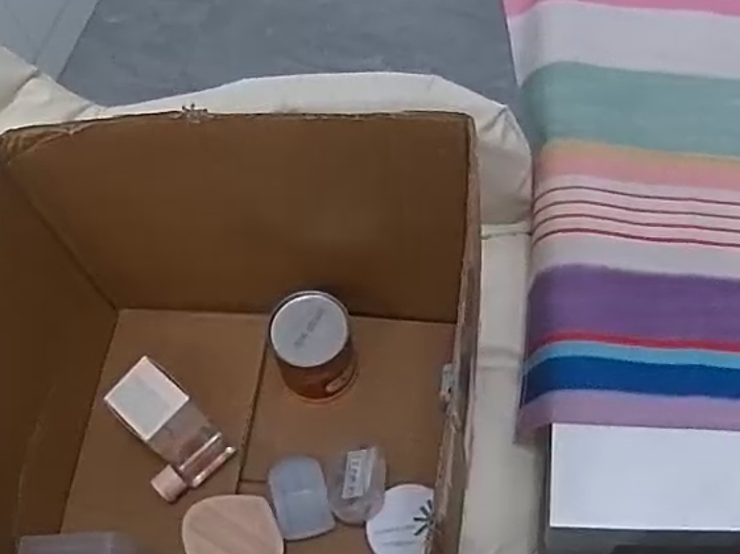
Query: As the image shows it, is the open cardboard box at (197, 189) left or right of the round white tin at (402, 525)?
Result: left
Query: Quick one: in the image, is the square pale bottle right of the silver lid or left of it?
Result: left
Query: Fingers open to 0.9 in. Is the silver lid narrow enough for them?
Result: no
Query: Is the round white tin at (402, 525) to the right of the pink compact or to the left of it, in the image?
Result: right
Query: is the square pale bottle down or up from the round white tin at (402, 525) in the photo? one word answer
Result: up
